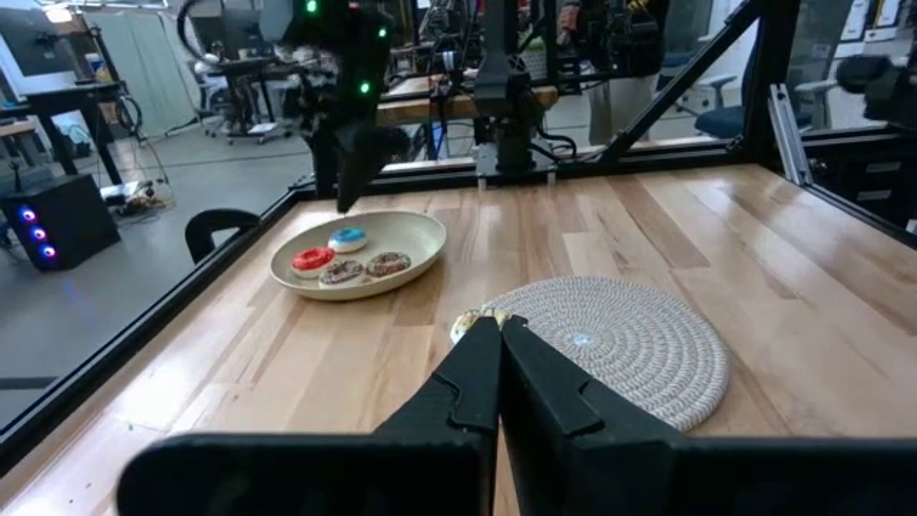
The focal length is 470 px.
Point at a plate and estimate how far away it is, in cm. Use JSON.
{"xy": [403, 231], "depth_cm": 60.1}
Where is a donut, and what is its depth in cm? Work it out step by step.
Pixel: (390, 263)
Edge pixels: (368, 270), (407, 256)
Size in pixels = √((407 − 368)² + (270 − 256)²) = 41 px
Physical size ≈ 4.5 cm
Depth = focal length × physical size / size in pixels = 470 × 4.5 / 41 = 51.6 cm
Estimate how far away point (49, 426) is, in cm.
35.0
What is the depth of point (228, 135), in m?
4.923
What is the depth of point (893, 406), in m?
0.294
